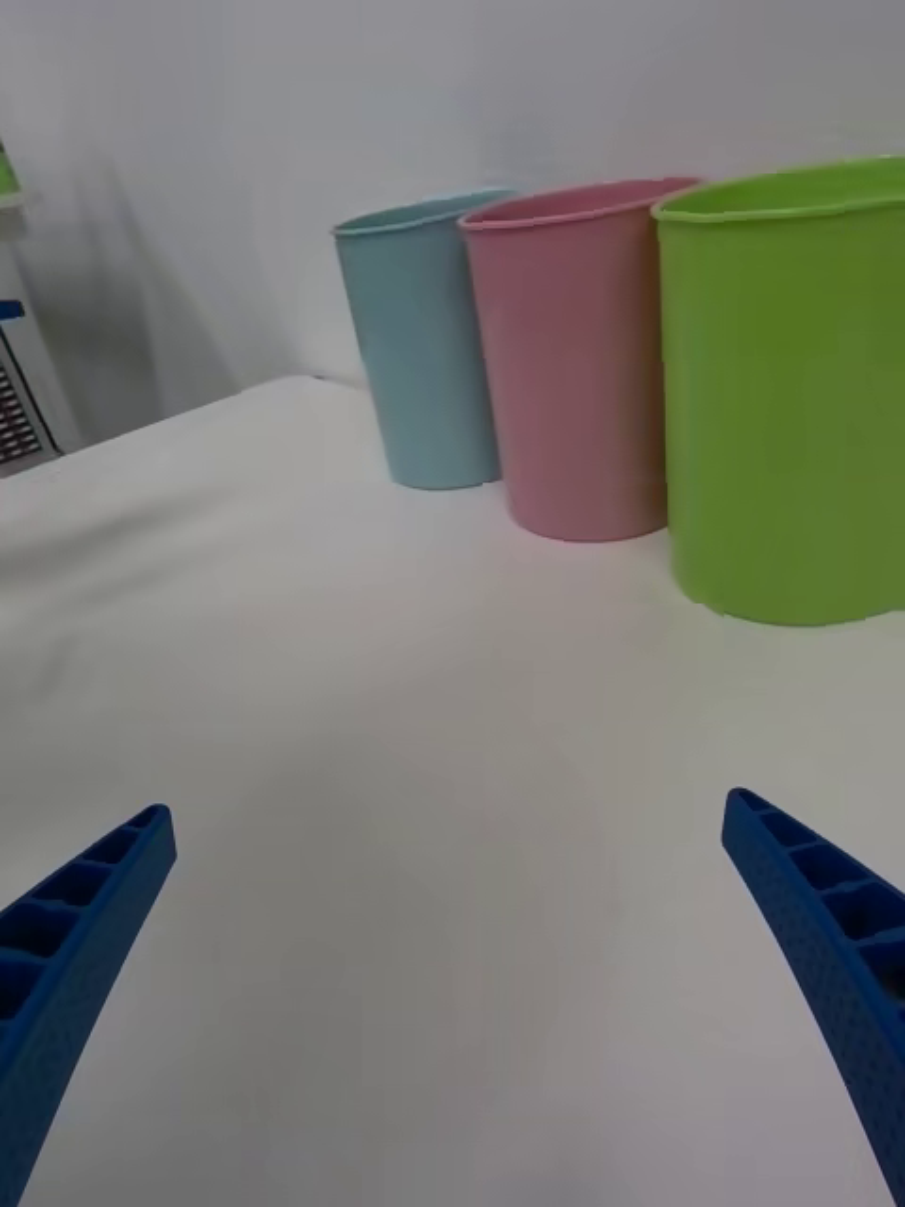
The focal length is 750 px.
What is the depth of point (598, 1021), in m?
0.261
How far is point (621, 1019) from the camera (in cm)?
26.0
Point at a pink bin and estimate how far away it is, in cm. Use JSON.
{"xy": [575, 361], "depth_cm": 47.7}
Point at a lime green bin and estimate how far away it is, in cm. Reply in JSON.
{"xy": [787, 387], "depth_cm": 36.0}
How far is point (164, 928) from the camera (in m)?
0.324
